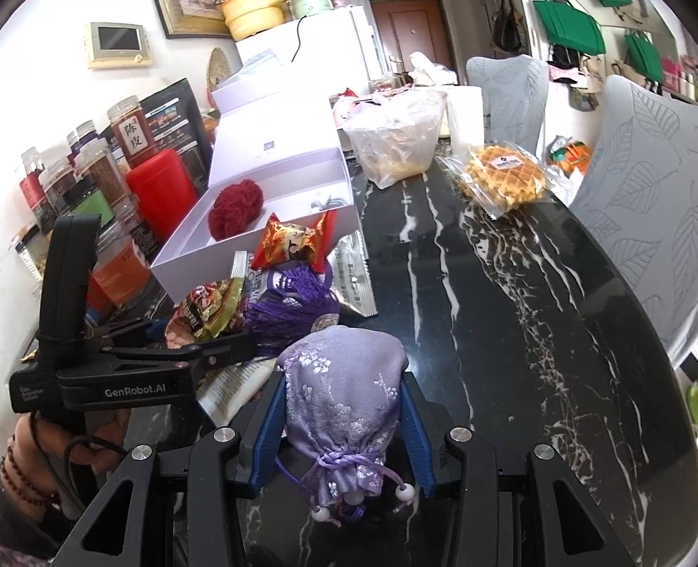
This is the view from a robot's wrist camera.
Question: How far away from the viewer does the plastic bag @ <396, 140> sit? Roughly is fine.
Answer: 34 centimetres

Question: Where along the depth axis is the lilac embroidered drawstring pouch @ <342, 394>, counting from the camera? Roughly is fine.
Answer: 10 centimetres

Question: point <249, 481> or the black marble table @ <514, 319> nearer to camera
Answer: point <249, 481>

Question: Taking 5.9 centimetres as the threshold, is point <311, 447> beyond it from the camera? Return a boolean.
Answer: true

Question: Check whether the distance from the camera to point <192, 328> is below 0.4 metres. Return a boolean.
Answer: true

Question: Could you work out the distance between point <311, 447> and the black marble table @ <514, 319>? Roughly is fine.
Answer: 16 centimetres

